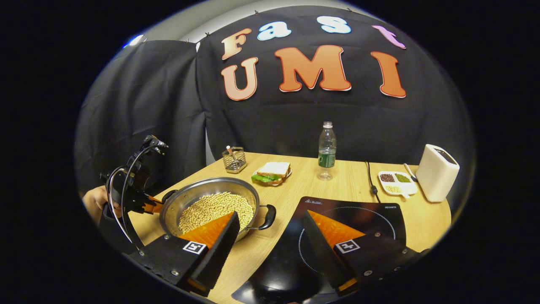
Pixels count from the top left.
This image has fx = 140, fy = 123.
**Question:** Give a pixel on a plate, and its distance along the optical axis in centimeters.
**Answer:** (288, 174), 52.6 cm

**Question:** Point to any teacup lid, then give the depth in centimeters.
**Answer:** no teacup lid visible

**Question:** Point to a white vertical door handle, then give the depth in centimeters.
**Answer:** no white vertical door handle in view

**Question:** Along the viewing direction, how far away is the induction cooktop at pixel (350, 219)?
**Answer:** 22.0 cm

